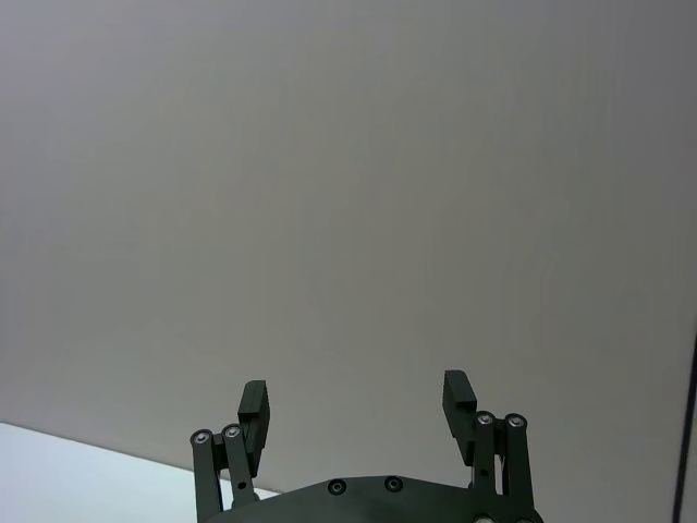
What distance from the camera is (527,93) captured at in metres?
0.25

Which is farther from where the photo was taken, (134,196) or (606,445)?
(134,196)

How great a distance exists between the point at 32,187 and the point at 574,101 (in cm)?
50.9

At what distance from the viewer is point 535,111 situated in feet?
0.82

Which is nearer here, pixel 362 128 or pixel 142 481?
pixel 362 128

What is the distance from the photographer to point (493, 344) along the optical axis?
30.3 centimetres

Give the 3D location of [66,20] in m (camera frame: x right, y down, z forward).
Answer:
(-0.244, -0.211, 0.371)

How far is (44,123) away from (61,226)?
103 millimetres

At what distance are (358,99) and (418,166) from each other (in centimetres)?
6.1

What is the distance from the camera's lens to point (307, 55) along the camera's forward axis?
0.29 metres

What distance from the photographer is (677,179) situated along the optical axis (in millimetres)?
233

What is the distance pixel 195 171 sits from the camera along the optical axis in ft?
1.19

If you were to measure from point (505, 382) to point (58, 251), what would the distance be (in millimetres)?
467

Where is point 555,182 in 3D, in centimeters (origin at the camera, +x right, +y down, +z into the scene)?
(12.6, -4.8, 25.7)

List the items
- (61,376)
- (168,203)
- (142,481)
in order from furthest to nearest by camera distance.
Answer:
(61,376) → (142,481) → (168,203)

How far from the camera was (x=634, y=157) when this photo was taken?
23.8 centimetres

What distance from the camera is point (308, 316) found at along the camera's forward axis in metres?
0.36

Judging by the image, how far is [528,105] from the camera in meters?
0.25

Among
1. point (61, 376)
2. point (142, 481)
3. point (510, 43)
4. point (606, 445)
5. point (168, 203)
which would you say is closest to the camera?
point (510, 43)

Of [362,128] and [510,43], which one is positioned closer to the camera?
[510,43]

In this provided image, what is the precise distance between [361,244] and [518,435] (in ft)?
0.67

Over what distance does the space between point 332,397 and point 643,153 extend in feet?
0.94

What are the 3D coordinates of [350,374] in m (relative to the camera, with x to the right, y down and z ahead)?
(0.003, 0.094, 0.360)
